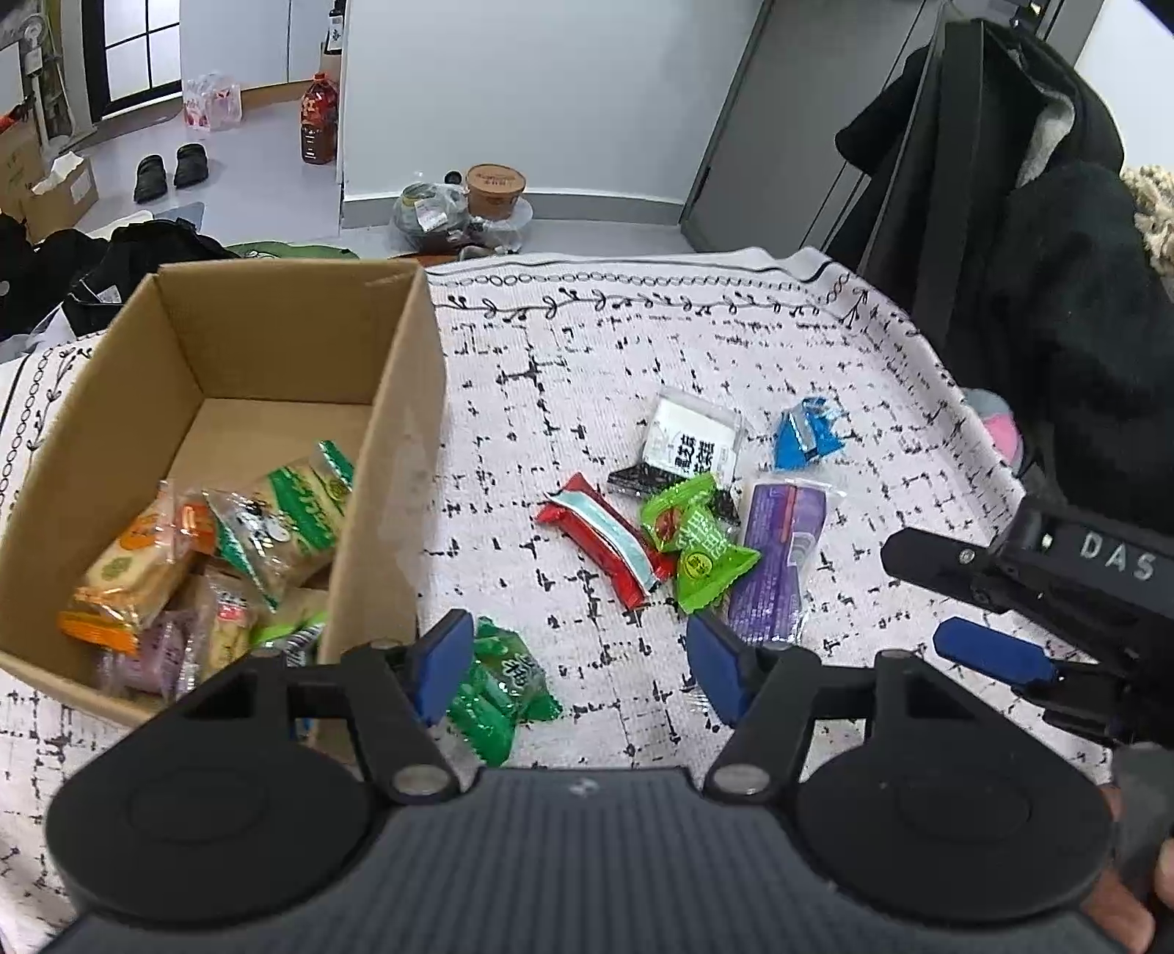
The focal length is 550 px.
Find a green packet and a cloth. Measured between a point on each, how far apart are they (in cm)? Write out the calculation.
Green packet: pixel (679, 521), depth ≈ 25.4 cm
Cloth: pixel (560, 352), depth ≈ 33.4 cm
Difference in the image plane ≈ 11.6 cm
Depth difference = 33.4 − 25.4 = 8.0 cm
Distance = √(difference in the image plane² + depth difference²) = √(11.6² + 8.0²) = 14.1 cm
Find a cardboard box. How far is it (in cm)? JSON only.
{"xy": [221, 369], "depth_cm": 25.1}
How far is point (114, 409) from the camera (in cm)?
18.3
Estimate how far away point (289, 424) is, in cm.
26.6
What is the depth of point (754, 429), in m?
0.320
